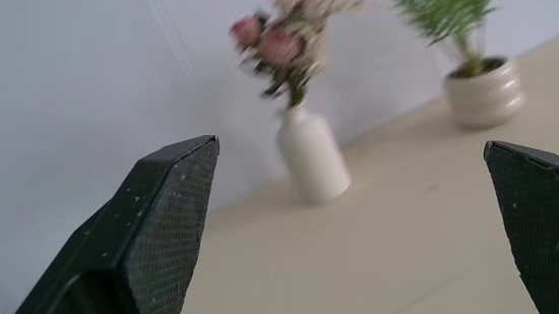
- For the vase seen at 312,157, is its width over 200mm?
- No.
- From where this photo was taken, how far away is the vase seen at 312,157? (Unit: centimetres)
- 58.3cm.
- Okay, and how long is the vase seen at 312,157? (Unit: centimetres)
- 14.9cm.
